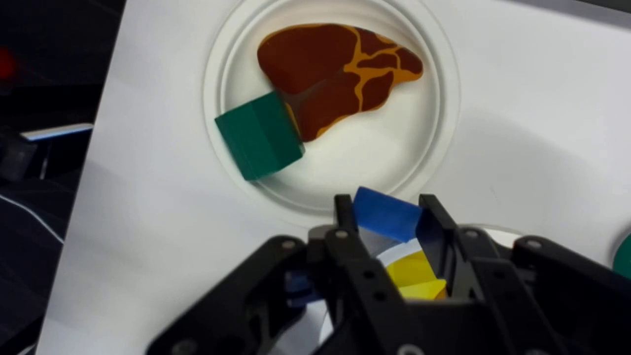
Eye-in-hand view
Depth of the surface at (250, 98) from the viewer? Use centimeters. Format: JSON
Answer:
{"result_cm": 22.3}
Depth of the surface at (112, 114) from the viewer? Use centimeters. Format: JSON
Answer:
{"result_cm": 23.6}
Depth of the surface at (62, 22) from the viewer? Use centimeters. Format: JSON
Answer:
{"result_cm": 94.3}
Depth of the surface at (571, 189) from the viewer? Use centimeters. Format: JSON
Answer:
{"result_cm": 22.4}
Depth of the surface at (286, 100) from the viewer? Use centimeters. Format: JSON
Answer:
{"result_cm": 21.3}
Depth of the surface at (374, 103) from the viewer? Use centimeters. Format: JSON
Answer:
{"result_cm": 20.7}
